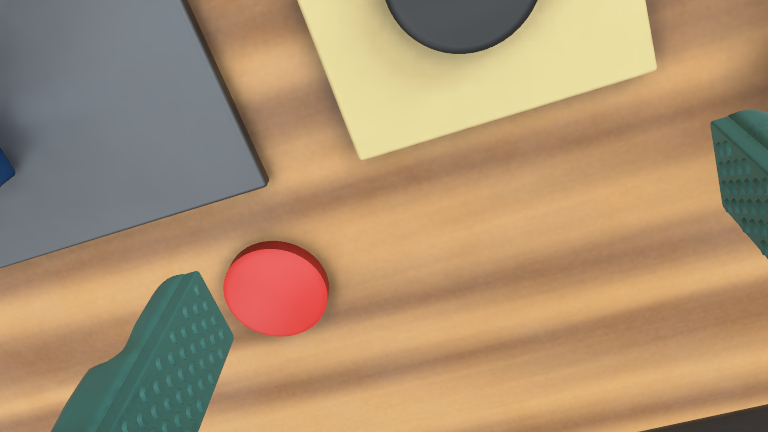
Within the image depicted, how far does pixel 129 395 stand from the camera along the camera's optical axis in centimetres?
12.1

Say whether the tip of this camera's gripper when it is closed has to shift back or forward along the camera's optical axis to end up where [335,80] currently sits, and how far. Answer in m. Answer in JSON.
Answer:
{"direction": "forward", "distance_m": 0.142}

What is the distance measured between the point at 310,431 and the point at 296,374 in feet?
0.137

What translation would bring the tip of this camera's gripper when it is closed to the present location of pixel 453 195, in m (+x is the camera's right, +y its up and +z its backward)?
(0.018, 0.015, -0.177)

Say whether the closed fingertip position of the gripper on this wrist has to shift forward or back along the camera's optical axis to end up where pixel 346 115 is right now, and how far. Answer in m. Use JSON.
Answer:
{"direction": "forward", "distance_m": 0.149}

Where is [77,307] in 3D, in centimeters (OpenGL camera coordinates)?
(-16.1, -4.8, -36.9)

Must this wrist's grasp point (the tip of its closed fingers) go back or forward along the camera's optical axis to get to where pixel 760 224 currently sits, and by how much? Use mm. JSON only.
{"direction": "back", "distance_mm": 29}

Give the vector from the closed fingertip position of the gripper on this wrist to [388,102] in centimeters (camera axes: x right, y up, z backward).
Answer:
(-1.2, 5.3, -14.5)

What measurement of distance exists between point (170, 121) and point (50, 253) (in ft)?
0.345

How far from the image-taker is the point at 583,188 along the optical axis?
32.5cm

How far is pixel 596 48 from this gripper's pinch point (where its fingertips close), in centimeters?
16.6

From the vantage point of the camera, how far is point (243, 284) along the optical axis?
0.345 metres

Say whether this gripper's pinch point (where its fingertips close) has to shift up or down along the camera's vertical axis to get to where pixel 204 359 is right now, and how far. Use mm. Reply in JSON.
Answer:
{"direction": "down", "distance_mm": 25}

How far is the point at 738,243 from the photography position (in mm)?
335

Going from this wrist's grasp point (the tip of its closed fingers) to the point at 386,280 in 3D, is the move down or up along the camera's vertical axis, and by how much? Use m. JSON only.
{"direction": "down", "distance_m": 0.027}

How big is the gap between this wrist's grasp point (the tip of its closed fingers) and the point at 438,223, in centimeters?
18.5

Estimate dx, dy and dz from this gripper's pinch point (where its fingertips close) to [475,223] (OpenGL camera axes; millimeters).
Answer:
(30, 1, -184)

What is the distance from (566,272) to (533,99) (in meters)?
0.096

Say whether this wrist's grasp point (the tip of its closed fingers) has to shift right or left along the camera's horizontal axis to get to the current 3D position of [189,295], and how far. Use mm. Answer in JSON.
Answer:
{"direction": "left", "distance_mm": 56}

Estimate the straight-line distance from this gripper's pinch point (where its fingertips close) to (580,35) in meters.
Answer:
0.163
